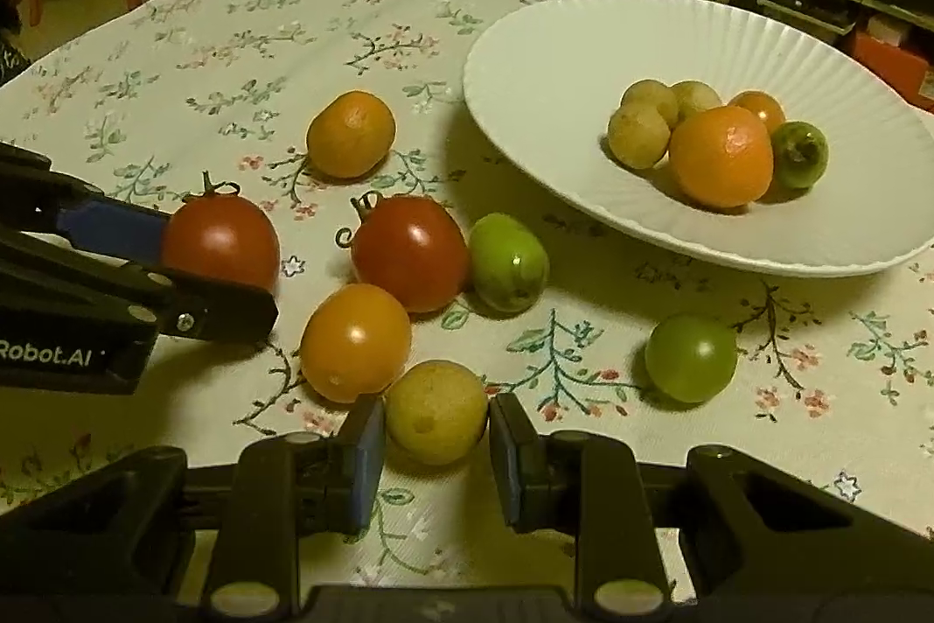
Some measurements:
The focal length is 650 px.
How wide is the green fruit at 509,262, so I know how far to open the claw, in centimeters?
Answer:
Roughly 2.5 cm.
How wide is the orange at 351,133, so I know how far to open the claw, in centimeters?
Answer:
Roughly 4.1 cm.
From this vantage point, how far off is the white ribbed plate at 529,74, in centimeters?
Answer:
I'd estimate 27.2 cm.
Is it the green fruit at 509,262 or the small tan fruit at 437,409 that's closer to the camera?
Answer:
The small tan fruit, by the look of it.
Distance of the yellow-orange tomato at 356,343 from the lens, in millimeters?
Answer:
The yellow-orange tomato at 356,343 sits about 176 mm away.
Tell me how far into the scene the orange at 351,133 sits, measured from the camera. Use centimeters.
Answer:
About 25.4 cm from the camera.
